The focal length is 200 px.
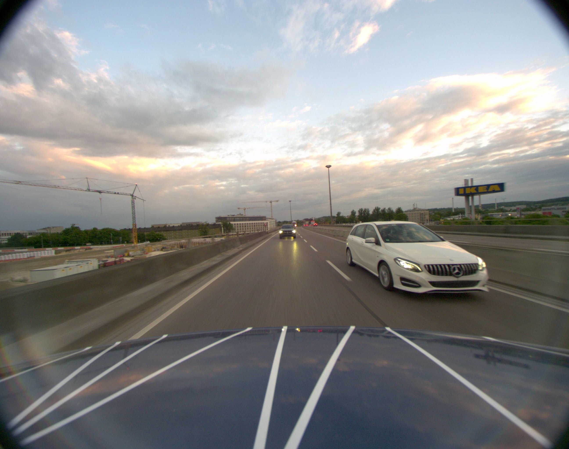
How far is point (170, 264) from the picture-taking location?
19.1 ft

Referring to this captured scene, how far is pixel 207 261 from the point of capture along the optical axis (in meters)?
8.24

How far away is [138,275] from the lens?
4576mm

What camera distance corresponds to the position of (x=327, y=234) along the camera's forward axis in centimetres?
2670

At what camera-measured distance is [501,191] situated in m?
69.0

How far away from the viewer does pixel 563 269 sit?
407cm

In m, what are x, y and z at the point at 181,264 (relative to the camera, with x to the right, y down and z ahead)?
(-3.29, 1.21, 6.33)

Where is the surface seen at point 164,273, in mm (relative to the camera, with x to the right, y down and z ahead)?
(-3319, 1281, 5452)

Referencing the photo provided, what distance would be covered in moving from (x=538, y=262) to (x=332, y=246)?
10.1 meters

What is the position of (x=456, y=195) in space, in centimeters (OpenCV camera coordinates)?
(6394, -1175, 7497)

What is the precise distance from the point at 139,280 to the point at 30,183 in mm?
112903

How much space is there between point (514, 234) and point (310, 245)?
1353cm

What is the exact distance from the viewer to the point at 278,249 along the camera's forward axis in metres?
13.4

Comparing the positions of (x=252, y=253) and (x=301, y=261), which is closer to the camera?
(x=301, y=261)

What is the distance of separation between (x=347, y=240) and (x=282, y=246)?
8377 mm

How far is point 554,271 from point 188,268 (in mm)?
9225

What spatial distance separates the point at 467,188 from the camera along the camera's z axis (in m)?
73.2

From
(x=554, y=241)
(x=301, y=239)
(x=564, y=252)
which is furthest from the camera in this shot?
(x=301, y=239)

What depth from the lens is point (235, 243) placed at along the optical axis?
1282 centimetres

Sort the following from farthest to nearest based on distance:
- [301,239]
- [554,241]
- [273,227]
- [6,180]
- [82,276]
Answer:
[6,180] > [82,276] > [273,227] > [301,239] > [554,241]

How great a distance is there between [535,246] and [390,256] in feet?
34.8

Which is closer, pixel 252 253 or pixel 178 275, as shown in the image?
pixel 178 275

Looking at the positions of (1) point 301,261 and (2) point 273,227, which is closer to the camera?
(1) point 301,261
